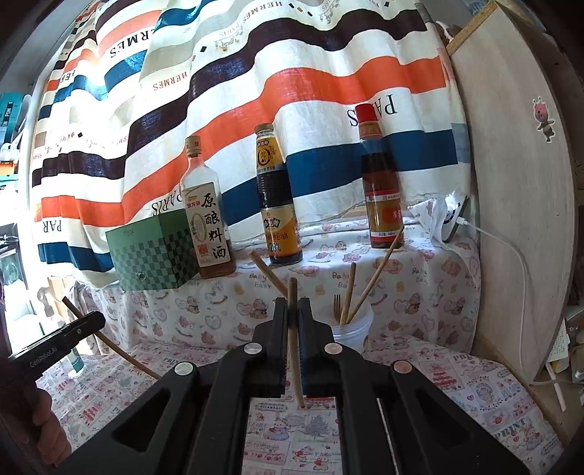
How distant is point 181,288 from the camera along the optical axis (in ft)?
1.218

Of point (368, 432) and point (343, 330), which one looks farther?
point (343, 330)

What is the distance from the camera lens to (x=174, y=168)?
0.425m

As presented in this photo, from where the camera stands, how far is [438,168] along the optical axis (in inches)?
11.90

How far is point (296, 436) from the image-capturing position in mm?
189

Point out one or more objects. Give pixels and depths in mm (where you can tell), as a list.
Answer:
- wooden board (518,183)
- red-capped bottle (380,183): 336 mm
- white charger cable (511,249)

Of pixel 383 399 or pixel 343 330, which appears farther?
pixel 343 330

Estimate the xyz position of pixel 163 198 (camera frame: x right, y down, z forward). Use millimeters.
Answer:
(-301, -111, 454)

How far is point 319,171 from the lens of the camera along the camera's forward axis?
0.308 meters

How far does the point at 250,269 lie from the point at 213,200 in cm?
13.5

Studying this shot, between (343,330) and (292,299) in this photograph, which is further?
(343,330)

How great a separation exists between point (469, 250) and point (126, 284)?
25.39 inches

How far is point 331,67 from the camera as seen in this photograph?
312 mm

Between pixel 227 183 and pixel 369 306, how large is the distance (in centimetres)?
31.8

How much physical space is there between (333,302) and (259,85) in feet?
1.275

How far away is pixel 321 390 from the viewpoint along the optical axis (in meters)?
0.066

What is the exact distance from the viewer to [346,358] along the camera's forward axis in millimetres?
73

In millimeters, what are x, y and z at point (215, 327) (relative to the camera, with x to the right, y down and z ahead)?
(-142, 149, 379)
